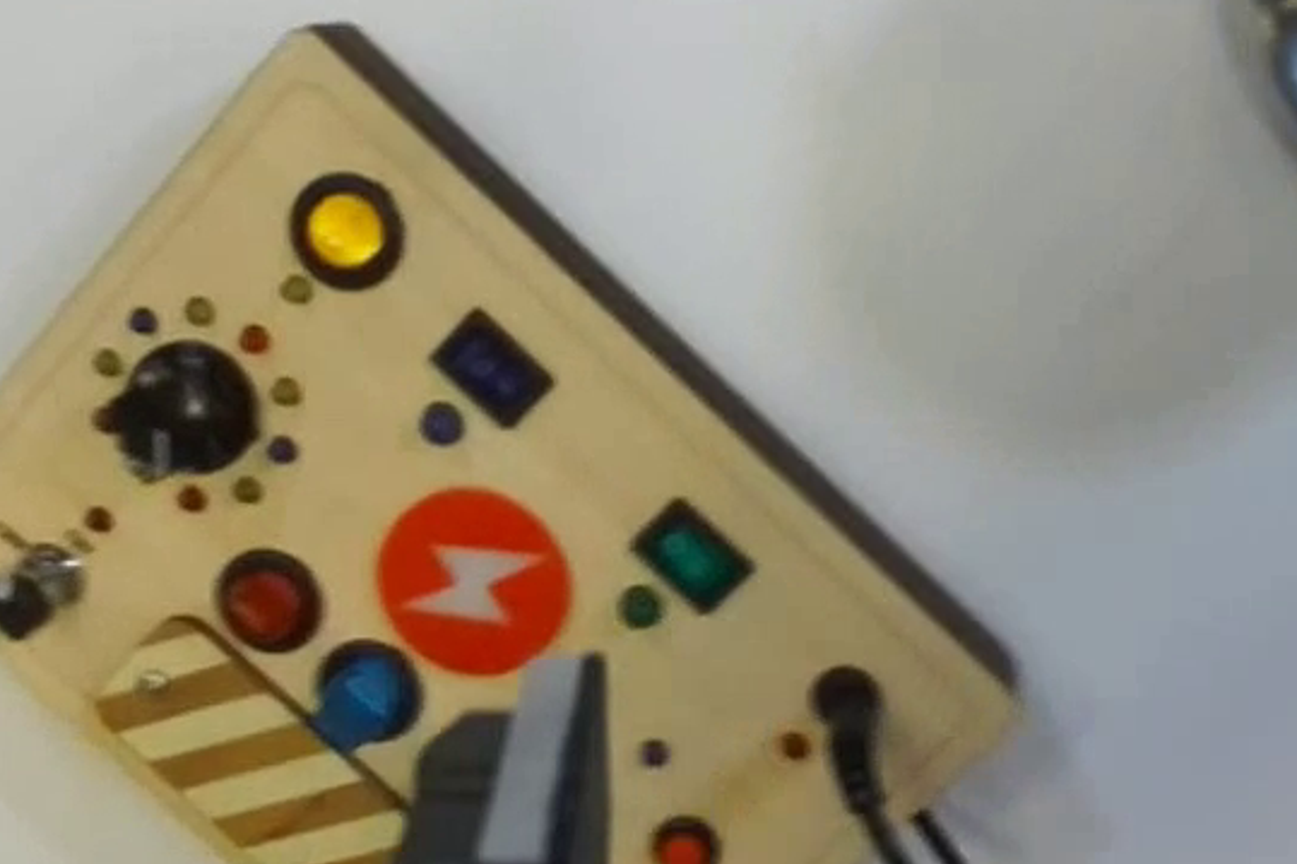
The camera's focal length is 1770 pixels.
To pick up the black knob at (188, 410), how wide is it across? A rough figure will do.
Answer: The physical width of the black knob at (188, 410) comes out to 3 centimeters.
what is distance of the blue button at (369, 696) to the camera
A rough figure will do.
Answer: Measured from the camera, the blue button at (369, 696) is 36 centimeters away.
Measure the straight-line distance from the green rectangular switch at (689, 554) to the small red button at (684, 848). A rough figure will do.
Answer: The 3D distance between the green rectangular switch at (689, 554) and the small red button at (684, 848) comes to 6 centimeters.
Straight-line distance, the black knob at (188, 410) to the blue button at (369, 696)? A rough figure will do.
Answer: Going straight from the black knob at (188, 410) to the blue button at (369, 696) covers 7 centimeters.
